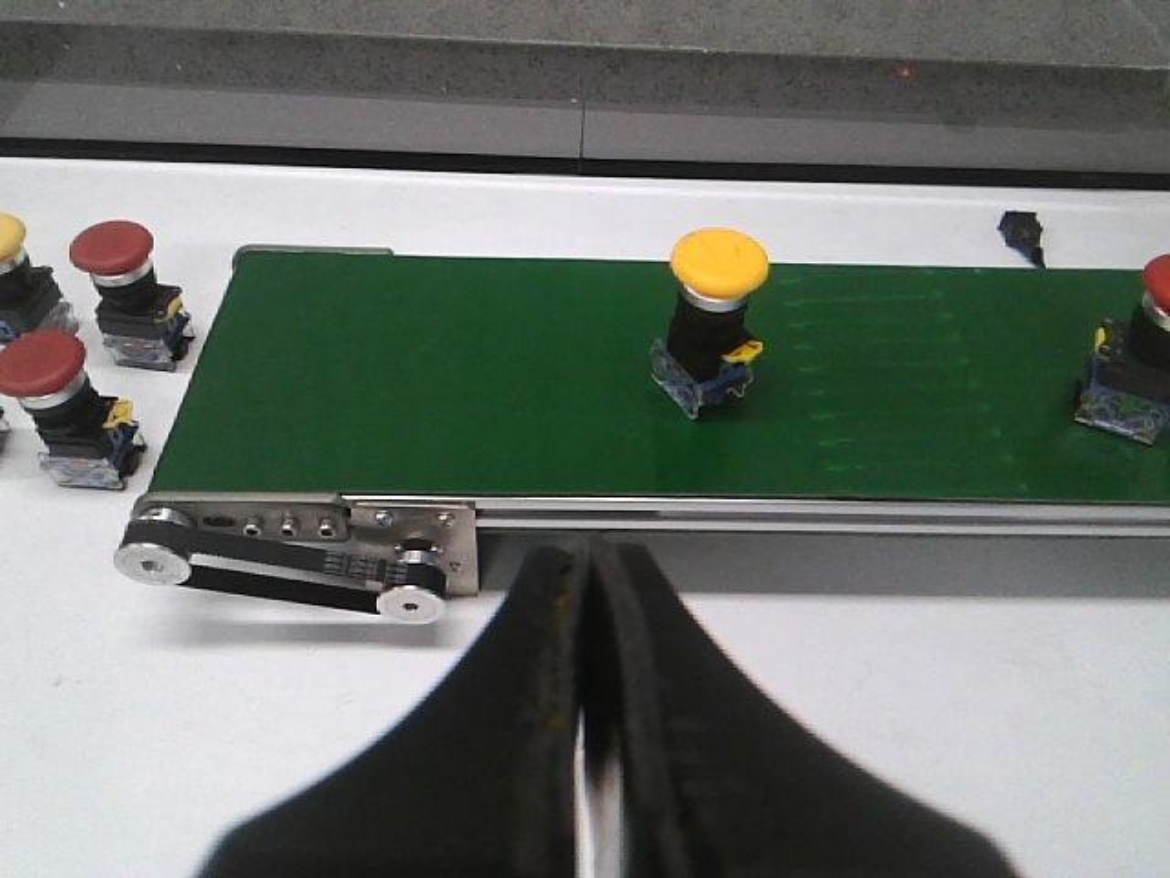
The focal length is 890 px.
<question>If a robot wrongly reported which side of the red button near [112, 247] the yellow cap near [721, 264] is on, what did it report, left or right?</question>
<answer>left</answer>
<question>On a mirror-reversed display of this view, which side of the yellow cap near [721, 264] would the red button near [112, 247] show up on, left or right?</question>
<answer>right</answer>
